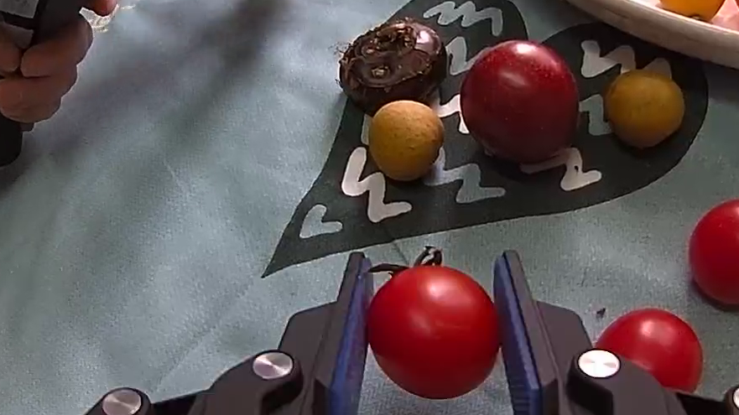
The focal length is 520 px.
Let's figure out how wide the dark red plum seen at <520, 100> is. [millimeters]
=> 37 millimeters or so.
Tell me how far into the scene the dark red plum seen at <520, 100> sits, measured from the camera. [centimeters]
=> The camera is 15.4 centimeters from the dark red plum seen at <520, 100>.
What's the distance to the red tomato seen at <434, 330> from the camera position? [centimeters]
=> It's roughly 9.7 centimeters from the lens.
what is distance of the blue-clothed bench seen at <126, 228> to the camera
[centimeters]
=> About 17.8 centimeters.
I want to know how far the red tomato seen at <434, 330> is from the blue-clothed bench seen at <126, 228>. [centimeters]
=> Around 14.9 centimeters, point to point.
